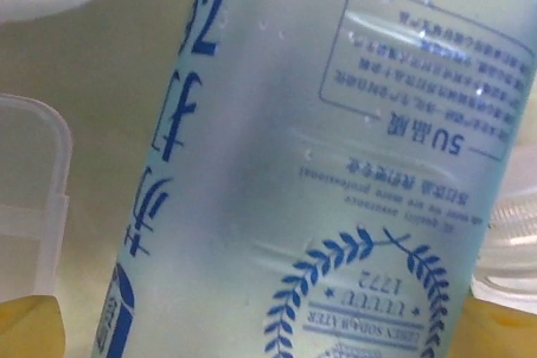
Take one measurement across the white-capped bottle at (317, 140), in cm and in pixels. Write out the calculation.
True span ≈ 5.1 cm
Edges: (165, 96), (496, 193)
Apparent span = √((496 - 165)² + (193 - 96)²) = 345 px
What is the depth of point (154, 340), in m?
0.059
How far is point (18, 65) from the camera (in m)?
0.105
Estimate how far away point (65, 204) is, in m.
0.110
